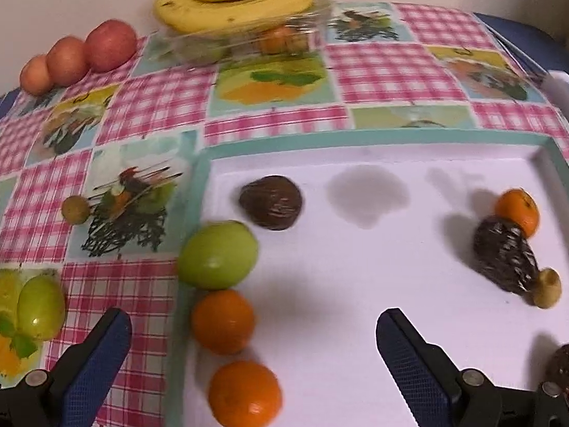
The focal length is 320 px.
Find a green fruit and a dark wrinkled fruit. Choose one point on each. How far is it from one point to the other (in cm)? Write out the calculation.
Green fruit: at (218, 255), depth ≈ 16.0 cm
Dark wrinkled fruit: at (272, 202), depth ≈ 17.9 cm
Offset in the image plane ≈ 4.0 cm
Depth offset = 17.9 − 16.0 = 1.9 cm
Distance = √(offset in the image plane² + depth offset²) = √(4.0² + 1.9²) = 4.4 cm
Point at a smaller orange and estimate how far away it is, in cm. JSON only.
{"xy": [518, 211], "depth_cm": 14.4}
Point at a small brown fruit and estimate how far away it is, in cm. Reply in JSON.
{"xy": [76, 208], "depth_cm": 22.9}
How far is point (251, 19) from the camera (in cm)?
25.1
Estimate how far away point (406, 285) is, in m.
0.166
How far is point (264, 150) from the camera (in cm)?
21.2
